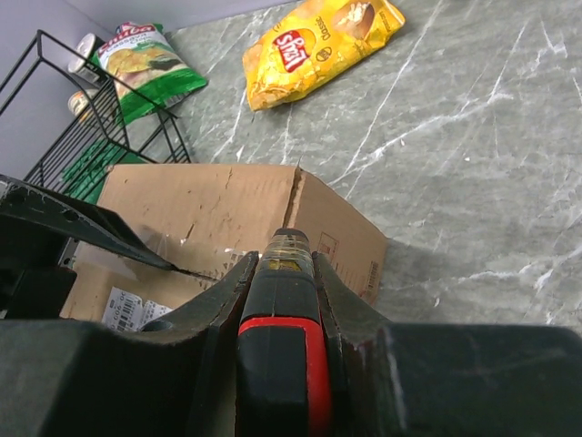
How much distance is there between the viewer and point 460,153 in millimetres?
384

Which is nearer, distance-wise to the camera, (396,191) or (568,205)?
(568,205)

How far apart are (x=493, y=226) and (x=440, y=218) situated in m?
0.050

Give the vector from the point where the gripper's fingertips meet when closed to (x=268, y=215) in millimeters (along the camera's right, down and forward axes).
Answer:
(-15, -19, 99)

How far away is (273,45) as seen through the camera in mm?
556

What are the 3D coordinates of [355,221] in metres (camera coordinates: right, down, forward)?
(0.050, 0.004, 0.315)

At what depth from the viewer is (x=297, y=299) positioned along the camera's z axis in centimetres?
8.9

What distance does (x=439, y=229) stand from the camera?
371 millimetres

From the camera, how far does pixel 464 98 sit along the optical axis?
1.313ft

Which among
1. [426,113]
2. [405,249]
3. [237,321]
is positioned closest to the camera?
[237,321]

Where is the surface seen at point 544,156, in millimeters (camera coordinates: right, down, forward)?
(237, -58, 340)

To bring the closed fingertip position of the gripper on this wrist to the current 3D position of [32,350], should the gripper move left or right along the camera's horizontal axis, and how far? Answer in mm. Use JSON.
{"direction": "left", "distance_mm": 19}

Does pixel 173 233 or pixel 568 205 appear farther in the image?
pixel 568 205

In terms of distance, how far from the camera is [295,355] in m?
0.071

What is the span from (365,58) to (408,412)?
525mm

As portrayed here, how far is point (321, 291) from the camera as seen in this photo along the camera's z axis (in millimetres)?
102

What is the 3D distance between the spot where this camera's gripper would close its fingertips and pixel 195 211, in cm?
16.0

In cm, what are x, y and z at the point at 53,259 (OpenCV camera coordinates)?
(-19.8, 3.5, 28.7)

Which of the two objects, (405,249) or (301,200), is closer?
(301,200)

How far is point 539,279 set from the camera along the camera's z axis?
313mm

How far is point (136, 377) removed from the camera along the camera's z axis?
0.045 metres

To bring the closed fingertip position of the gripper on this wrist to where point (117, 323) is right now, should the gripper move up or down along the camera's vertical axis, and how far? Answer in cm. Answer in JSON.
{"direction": "down", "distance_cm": 7.3}

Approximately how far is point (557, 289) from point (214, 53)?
672 mm

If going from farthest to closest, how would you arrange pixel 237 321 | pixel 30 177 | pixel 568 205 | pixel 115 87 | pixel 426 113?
pixel 30 177 → pixel 115 87 → pixel 426 113 → pixel 568 205 → pixel 237 321

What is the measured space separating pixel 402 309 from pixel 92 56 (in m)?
0.821

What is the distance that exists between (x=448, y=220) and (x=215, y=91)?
480 mm

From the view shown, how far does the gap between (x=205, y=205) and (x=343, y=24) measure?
36.4 centimetres
